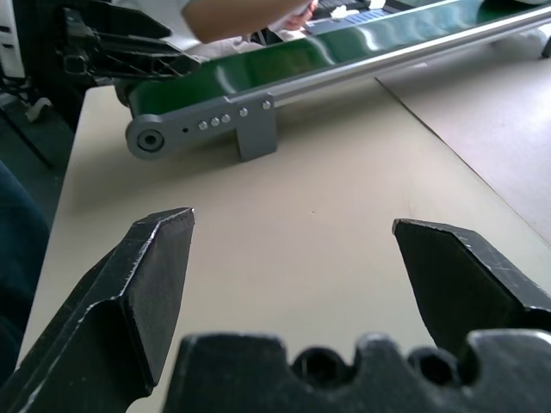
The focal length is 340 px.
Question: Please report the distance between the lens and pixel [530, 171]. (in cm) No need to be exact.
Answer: roughly 30 cm

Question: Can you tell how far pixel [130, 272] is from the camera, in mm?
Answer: roughly 62 mm

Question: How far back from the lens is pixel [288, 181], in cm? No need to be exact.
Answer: roughly 31 cm

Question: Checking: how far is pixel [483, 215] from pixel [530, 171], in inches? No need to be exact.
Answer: roughly 3 in

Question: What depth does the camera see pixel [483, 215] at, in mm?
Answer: roughly 271 mm

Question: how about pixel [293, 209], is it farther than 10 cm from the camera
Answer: yes

